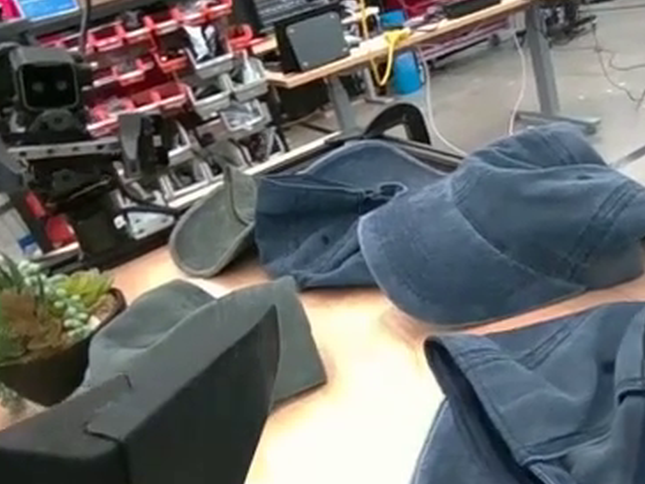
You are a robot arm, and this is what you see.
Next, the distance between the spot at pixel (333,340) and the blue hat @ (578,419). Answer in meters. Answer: 0.204 m.
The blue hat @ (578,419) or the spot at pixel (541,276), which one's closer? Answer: The blue hat @ (578,419).
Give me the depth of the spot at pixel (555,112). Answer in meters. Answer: 3.235 m.
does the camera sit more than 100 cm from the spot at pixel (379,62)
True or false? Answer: True.
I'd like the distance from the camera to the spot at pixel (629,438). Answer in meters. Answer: 0.239 m.
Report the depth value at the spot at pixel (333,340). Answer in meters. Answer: 0.431 m.
